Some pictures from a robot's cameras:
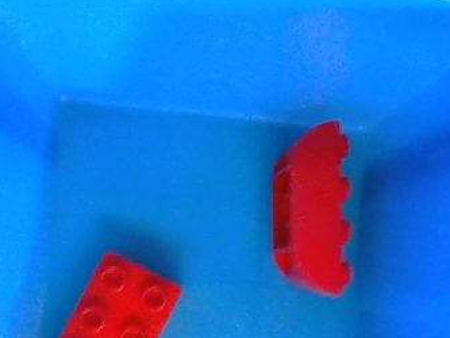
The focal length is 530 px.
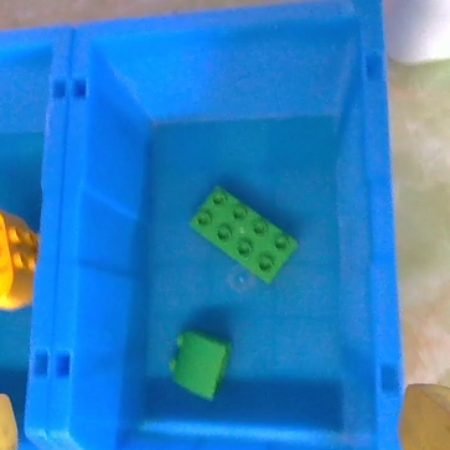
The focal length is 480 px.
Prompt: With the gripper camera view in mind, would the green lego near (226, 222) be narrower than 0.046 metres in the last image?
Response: Yep.

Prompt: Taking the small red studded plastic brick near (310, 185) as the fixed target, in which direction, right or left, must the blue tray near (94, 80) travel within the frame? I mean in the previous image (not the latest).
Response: Right.

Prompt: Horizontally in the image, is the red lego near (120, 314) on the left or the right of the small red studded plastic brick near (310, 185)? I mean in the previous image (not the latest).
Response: Left.

